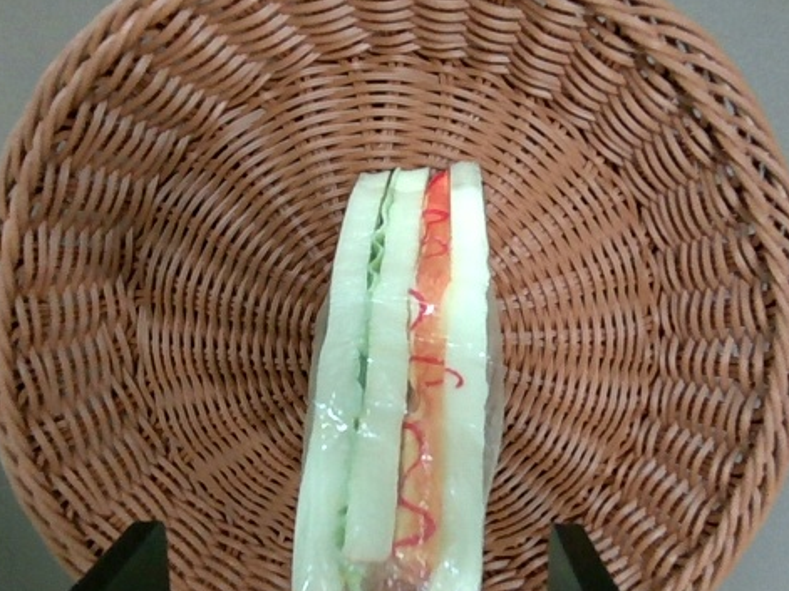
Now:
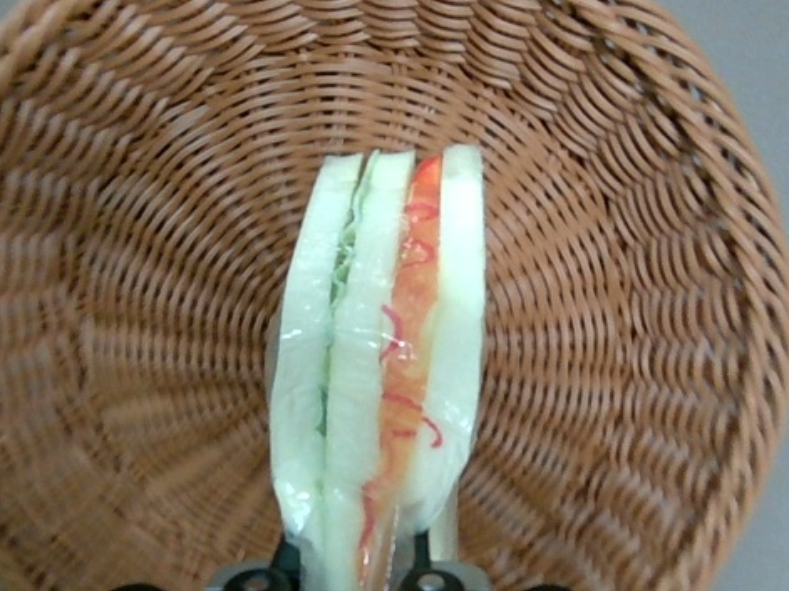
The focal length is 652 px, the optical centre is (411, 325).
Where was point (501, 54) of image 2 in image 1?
[544, 66]
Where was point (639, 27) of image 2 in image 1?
[678, 45]
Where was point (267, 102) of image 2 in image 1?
[320, 108]
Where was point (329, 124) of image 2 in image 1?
[379, 129]
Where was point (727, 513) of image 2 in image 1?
[751, 502]
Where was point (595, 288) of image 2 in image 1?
[626, 289]
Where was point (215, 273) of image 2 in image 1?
[266, 268]
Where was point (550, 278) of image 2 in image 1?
[584, 278]
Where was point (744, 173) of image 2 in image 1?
[774, 183]
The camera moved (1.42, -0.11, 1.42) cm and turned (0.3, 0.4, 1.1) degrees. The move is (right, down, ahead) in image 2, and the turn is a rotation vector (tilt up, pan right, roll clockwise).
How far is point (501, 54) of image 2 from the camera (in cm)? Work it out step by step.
In image 1: (544, 66)
Lens distortion: small
Without the rotation = (544, 66) rotated by (-0.3, -0.4, -1.1) degrees = (534, 68)
Shift in x = 534 − 501 = 33 px
Pixels from centre = 534 − 411 = 123 px
Depth = (focal length × move right − pixels from centre × move ahead) ÷ shift = (652 × 1.42 − 123 × 1.42) ÷ 33 = (925.84 − 174.66) ÷ 33 = 751.18 ÷ 33 = 22.8 cm
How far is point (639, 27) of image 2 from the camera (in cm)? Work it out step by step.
In image 1: (678, 45)
Lens distortion: small
Without the rotation = (678, 45) rotated by (-0.3, -0.4, -1.1) degrees = (667, 45)
Shift in x = 667 − 639 = 28 px
Pixels from centre = 667 − 411 = 256 px
Depth = (focal length × move right − pixels from centre × move ahead) ÷ shift = (652 × 1.42 − 256 × 1.42) ÷ 28 = (925.84 − 363.52) ÷ 28 = 562.32 ÷ 28 = 20.1 cm
